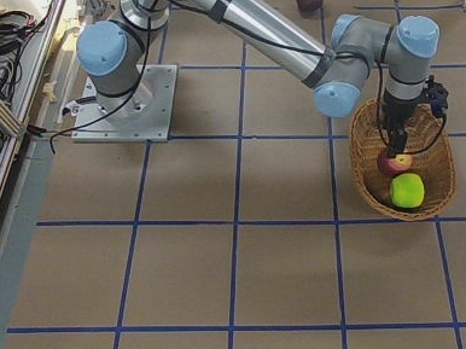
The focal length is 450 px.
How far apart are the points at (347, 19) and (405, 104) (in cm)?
20.9
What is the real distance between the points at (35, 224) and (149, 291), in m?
0.335
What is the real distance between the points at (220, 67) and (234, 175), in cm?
36.4
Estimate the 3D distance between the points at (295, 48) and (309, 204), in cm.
44.7
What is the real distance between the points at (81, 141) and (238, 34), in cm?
64.1
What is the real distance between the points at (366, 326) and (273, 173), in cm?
42.1
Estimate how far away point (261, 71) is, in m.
1.298
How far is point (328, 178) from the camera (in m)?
1.121
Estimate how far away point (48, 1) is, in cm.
236.3
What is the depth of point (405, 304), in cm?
96.7
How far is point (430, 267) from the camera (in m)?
1.007
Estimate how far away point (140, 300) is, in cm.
97.8
